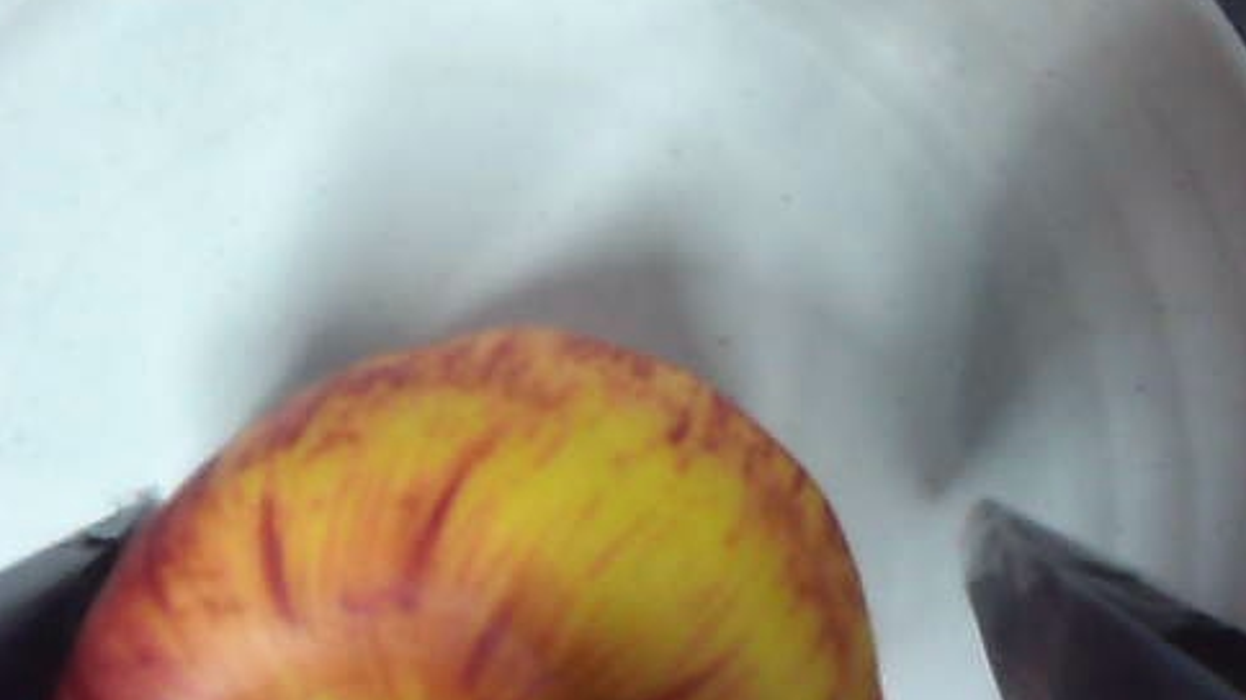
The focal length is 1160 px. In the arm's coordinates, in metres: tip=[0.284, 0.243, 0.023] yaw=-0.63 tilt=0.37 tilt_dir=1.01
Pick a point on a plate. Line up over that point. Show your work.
Plate: at (207, 50)
Going straight down, the gripper lands at: (572, 534)
Offset right in the picture ≈ -0.044 m
Offset up in the picture ≈ 0.055 m
Picture right, in the arm's axes = (cos(yaw), sin(yaw)) = (cos(-0.63), sin(-0.63)) = (0.808, -0.589)
Picture up, in the arm's axes = (-sin(yaw), cos(yaw)) = (0.589, 0.808)
Move = offset right × picture right + offset up × picture up = -0.044 × (0.808, -0.589) + 0.055 × (0.589, 0.808) = (-0.003, 0.070) m
Goal = tip + move = (0.284, 0.243) + (-0.003, 0.070) = (0.281, 0.313) m
Length of the move = √((-0.003)² + 0.070²) = 0.070 m
Lined up before moving (within 0.02 m)? 0.070 ≥ 0.02, so no
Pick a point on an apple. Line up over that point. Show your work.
Apple: at (511, 590)
Going straight down, the gripper lands at: (572, 534)
Offset right in the picture ≈ -0.003 m
Offset up in the picture ≈ 0.008 m (measured in the arm's xy plane; from this camera angle, the point appears below the landing spot)
Picture right, in the arm's axes = (cos(yaw), sin(yaw)) = (cos(-0.63), sin(-0.63)) = (0.808, -0.589)
Picture up, in the arm's axes = (-sin(yaw), cos(yaw)) = (0.589, 0.808)
Move = offset right × picture right + offset up × picture up = -0.003 × (0.808, -0.589) + 0.008 × (0.589, 0.808) = (0.002, 0.008) m
Goal = tip + move = (0.284, 0.243) + (0.002, 0.008) = (0.286, 0.251) m
Length of the move = √(0.002² + 0.008²) = 0.008 m
Lined up before moving (within 0.02 m)? 0.008 < 0.02, so yes
